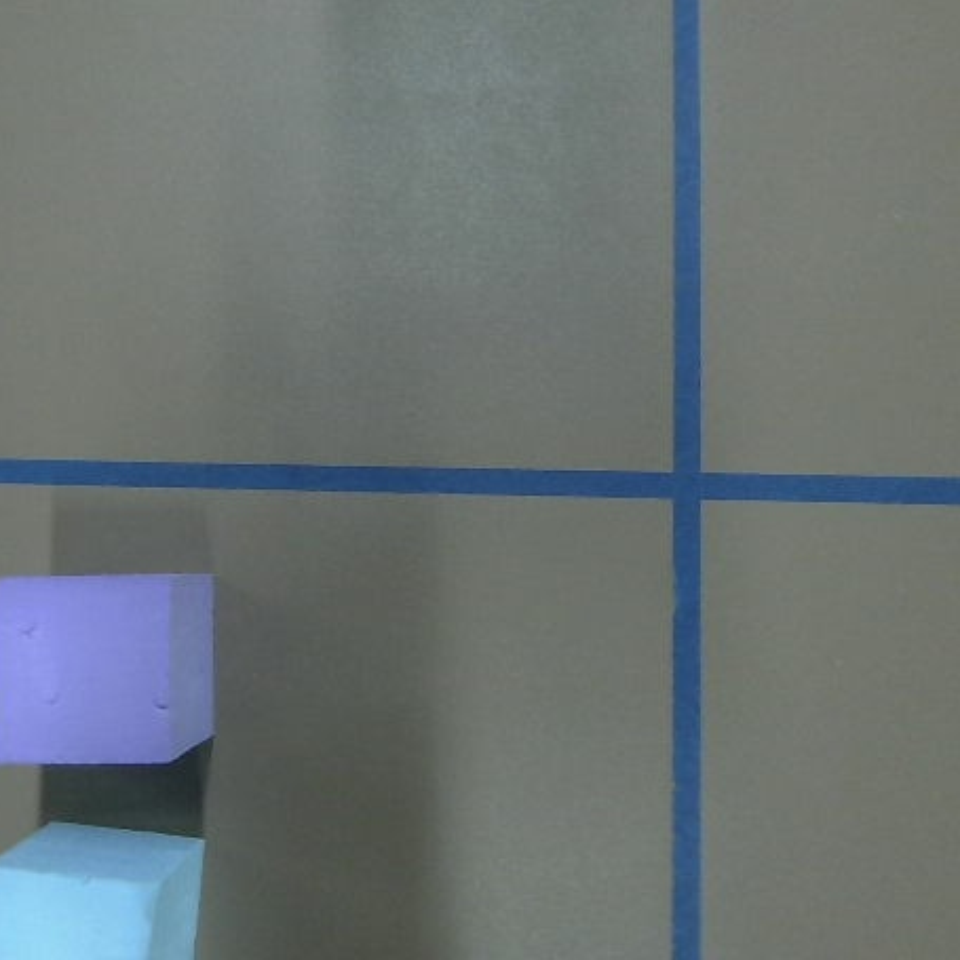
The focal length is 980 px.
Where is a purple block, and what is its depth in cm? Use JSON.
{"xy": [98, 659], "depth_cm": 31.8}
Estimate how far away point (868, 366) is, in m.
0.364
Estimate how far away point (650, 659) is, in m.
0.359
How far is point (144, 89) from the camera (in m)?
0.406
